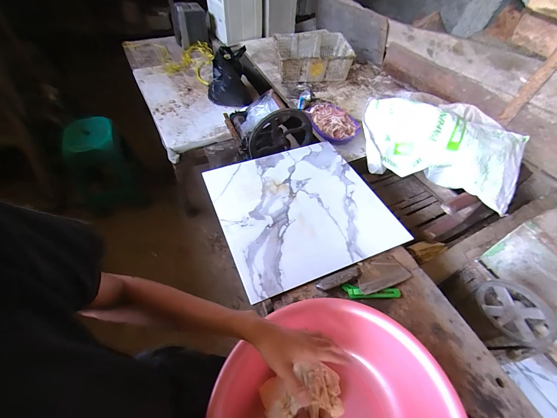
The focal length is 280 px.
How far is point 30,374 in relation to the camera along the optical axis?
19.6cm

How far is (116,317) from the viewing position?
0.409 metres

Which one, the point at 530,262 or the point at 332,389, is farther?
the point at 530,262

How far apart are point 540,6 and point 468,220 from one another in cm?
94.4

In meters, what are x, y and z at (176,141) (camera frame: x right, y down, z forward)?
(-0.507, -0.338, 1.383)

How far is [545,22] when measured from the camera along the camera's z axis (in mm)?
1224

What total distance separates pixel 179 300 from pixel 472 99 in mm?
1815

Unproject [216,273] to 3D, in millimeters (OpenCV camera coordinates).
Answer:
(-353, 364, 1580)

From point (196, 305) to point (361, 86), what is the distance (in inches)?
68.70

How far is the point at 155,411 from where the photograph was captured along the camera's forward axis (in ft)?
1.072

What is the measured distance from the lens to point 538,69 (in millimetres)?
1267

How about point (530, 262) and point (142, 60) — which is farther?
point (142, 60)

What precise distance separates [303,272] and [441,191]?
2.995 ft

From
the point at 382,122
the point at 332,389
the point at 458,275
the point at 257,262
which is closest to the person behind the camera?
the point at 332,389

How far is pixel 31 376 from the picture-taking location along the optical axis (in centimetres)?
19.5

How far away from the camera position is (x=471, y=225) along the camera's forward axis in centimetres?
133.2

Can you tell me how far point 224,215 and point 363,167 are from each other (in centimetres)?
81.4

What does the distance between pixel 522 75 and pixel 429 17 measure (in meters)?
0.667

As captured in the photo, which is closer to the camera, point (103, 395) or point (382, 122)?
point (103, 395)

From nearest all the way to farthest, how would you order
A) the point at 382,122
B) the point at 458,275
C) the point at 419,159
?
the point at 458,275 → the point at 419,159 → the point at 382,122

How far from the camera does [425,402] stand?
0.497 metres

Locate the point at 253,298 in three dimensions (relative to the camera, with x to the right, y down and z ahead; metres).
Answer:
(-0.060, 0.217, 0.671)

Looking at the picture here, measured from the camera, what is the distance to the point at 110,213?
174.6cm
